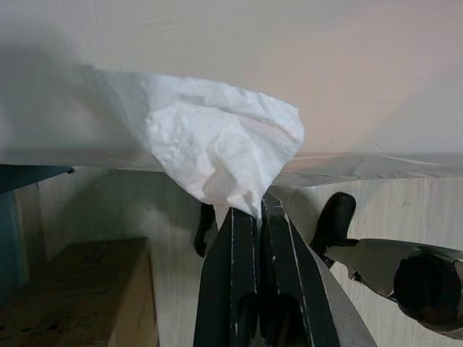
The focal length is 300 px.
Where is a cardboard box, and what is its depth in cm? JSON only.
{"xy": [98, 317], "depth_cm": 41.1}
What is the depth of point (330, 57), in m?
0.251
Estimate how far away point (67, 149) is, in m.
0.258
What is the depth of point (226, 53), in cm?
25.0
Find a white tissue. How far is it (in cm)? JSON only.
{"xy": [221, 137], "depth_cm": 8.7}
